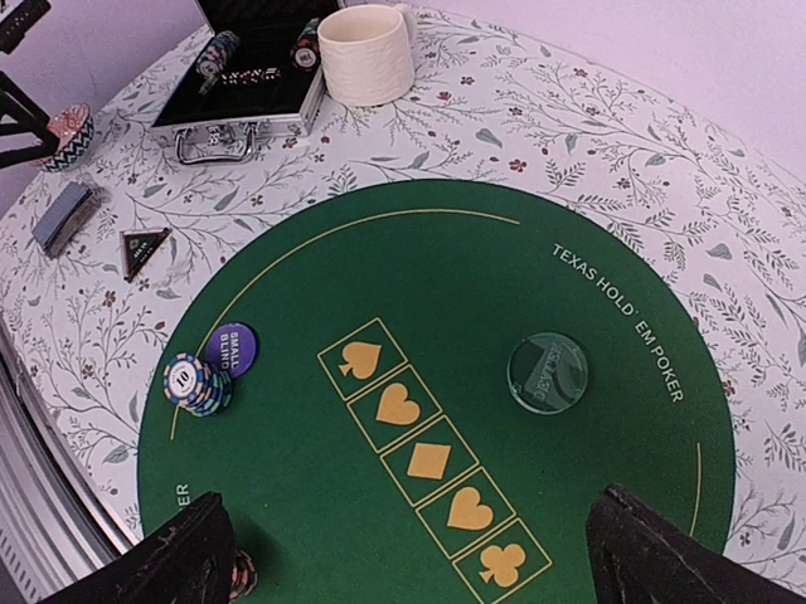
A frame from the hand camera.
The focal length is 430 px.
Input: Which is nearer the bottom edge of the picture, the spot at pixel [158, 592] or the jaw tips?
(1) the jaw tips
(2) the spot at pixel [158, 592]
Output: 2
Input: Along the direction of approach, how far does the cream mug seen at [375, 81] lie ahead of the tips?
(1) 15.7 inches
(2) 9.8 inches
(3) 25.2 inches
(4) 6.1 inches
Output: 1
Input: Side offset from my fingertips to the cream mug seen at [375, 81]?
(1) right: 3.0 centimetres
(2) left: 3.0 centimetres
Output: 2
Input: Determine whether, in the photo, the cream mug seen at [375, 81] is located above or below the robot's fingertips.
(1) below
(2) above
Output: 2
